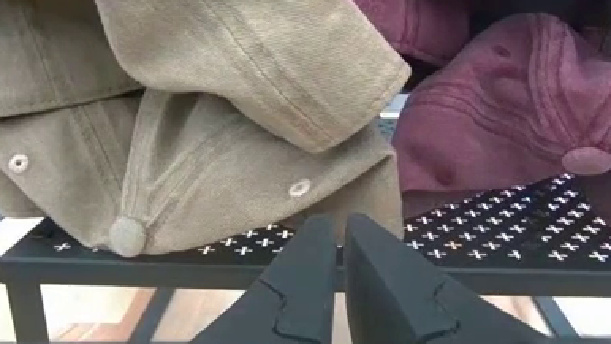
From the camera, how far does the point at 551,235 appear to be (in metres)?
0.25

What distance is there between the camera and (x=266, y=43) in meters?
0.17

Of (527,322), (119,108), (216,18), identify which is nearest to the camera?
(216,18)

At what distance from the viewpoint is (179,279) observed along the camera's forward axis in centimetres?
22.6

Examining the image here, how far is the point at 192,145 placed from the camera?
0.22 meters

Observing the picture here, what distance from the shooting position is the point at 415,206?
0.28 meters

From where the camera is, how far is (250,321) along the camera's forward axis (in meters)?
0.06

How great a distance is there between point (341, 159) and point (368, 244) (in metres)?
0.11

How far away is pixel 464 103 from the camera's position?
0.26 metres

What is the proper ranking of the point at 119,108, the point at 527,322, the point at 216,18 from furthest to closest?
the point at 527,322 → the point at 119,108 → the point at 216,18

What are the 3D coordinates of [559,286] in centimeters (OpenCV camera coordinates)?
(10.9, 4.9, 22.5)

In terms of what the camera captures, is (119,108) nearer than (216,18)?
No

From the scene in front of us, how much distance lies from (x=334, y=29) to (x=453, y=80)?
0.11 meters

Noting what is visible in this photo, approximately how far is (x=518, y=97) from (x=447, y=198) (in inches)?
2.51

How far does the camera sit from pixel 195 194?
218 mm

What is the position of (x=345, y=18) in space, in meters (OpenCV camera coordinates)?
(0.014, -0.054, 0.179)

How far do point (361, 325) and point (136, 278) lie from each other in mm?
162

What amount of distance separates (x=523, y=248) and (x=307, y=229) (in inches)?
6.99

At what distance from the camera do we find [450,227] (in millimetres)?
259

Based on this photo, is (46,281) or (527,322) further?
(527,322)

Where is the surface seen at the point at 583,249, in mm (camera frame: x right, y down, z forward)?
(128, 35, 240)

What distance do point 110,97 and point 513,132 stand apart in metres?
0.20

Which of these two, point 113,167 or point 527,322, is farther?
point 527,322
